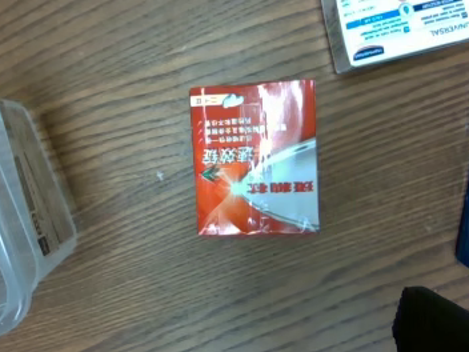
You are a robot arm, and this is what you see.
Operator: Tell me how far into the scene the small red box sits, measured from the camera.
Robot: 9.6 inches
Operator: Measure the width of the small red box from the image.
Robot: 2.7 inches
